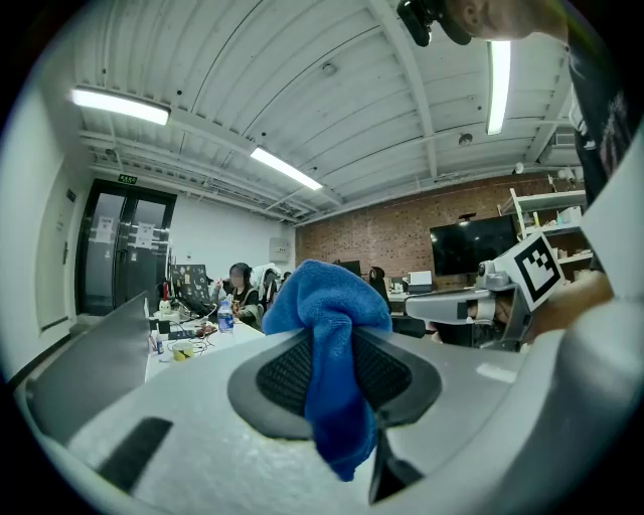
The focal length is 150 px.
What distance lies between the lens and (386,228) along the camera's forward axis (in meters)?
2.80

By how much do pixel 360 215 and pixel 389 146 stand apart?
1.52m

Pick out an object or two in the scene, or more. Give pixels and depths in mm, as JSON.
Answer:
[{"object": "cloth", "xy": [327, 301], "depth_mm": 89}]

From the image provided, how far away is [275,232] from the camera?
385.6 centimetres

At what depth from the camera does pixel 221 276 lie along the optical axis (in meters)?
2.75

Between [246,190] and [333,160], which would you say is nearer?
[333,160]

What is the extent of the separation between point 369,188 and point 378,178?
379 mm

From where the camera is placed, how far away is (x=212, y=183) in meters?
2.30

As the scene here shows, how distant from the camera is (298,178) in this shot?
206.6cm

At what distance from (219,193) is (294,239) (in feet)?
7.38

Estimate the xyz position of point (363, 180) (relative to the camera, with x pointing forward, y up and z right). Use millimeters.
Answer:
(2767, 1460, 720)

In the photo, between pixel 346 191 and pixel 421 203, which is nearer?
pixel 421 203

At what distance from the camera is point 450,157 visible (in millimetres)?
1857

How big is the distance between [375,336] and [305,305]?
0.149 feet

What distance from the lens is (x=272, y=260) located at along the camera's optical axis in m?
3.68

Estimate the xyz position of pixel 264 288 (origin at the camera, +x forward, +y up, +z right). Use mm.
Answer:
(1567, -362, -682)

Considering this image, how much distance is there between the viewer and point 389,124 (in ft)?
4.87
